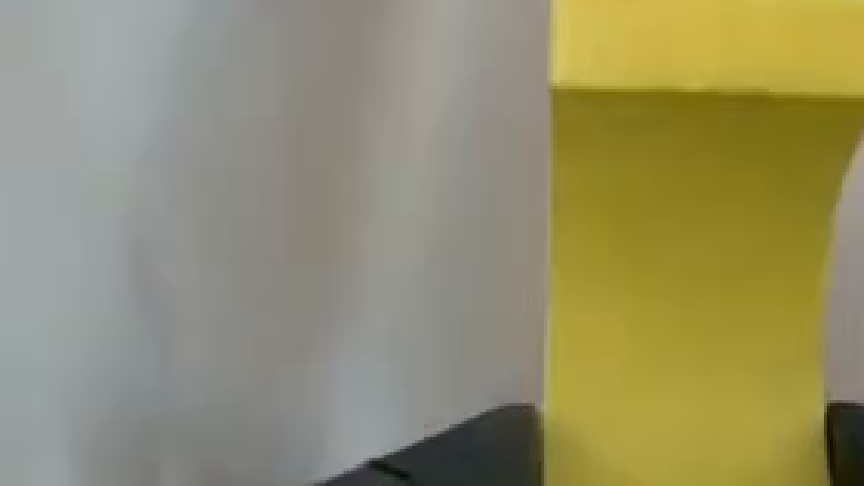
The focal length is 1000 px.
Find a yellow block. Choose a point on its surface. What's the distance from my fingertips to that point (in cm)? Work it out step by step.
Where the fingertips would meet: pixel (674, 460), depth ≈ 11.0 cm
Yellow block: pixel (717, 81), depth ≈ 8.5 cm
Forward = object depth - fingertip depth = 8.5 - 11.0 = -2.5 cm
Right of the fingertips ≈ 0.1 cm
Down from the fingertips ≈ -3.6 cm
Total distance = √(forward² + right² + down²) = √((-2.5)² + 0.1² + (-3.6)²) = 4.4 cm
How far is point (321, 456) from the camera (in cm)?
14.0
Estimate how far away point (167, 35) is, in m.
0.154
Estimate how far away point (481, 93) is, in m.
0.150
